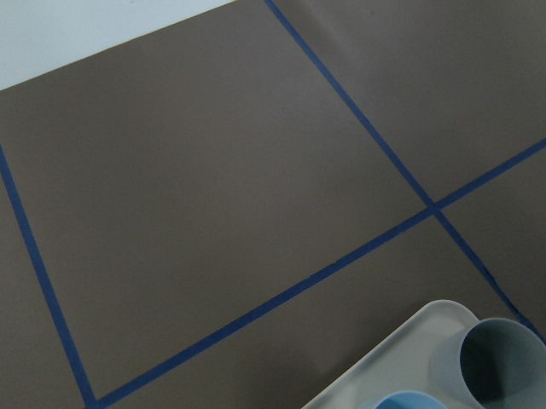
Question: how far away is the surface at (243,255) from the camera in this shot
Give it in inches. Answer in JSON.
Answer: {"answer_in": 15.6}

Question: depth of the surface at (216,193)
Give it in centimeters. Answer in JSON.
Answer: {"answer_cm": 42.3}

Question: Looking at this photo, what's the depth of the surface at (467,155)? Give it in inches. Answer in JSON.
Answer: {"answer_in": 17.6}

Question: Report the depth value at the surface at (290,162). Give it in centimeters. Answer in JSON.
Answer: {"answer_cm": 43.9}

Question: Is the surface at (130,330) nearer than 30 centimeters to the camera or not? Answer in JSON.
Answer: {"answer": false}

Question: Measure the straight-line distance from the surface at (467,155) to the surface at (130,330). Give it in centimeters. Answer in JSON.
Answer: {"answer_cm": 39.9}

